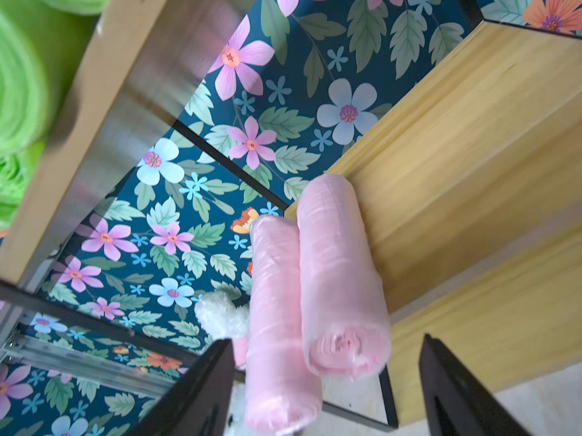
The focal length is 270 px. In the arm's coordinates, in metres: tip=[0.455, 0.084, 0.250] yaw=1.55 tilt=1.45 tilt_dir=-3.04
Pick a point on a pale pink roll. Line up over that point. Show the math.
Pale pink roll: at (347, 328)
Going straight down, the gripper lands at: (434, 409)
Offset right in the picture: about -0.011 m
Offset up in the picture: about 0.023 m
Picture right, in the arm's axes = (cos(yaw), sin(yaw)) = (cos(1.55), sin(1.55)) = (0.021, 1.000)
Picture up, in the arm's axes = (-sin(yaw), cos(yaw)) = (-1.000, 0.021)
Move = offset right * picture right + offset up * picture up = -0.011 * (0.021, 1.000) + 0.023 * (-1.000, 0.021) = (-0.023, -0.011) m
Goal = tip + move = (0.455, 0.084) + (-0.023, -0.011) = (0.432, 0.073) m
Length of the move = sqrt((-0.023)^2 + (-0.011)^2) = 0.025 m
Lined up already (within 0.02 m)? 0.025 >= 0.02, so no
